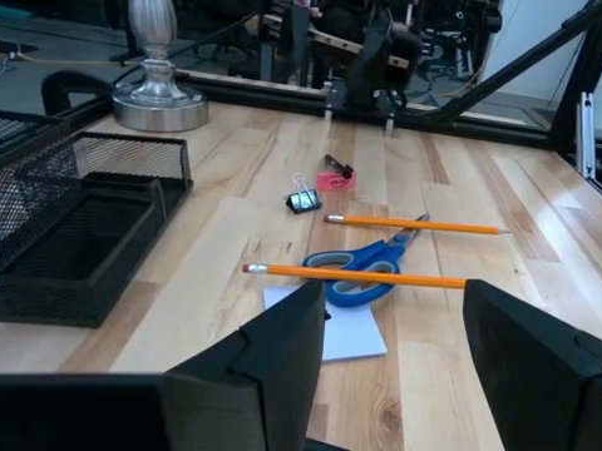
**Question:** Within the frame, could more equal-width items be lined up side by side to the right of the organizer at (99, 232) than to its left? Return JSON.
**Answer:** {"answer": "yes"}

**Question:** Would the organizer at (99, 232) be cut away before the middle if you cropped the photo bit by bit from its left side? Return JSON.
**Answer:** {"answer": "yes"}

